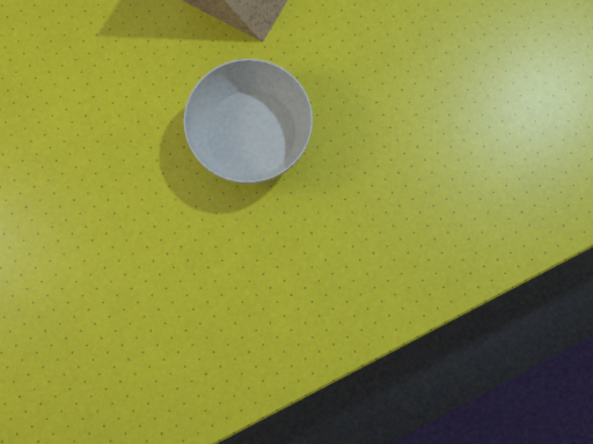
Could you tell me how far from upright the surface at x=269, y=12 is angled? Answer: Around 39°.
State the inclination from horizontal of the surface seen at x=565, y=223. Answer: Around 0°.
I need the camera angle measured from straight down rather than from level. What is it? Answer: Around 9°.
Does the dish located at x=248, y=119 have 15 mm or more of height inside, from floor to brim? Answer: Yes.
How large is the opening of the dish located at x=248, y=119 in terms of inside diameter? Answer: Around 96 mm.
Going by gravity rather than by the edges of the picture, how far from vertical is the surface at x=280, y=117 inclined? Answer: Around 90°.
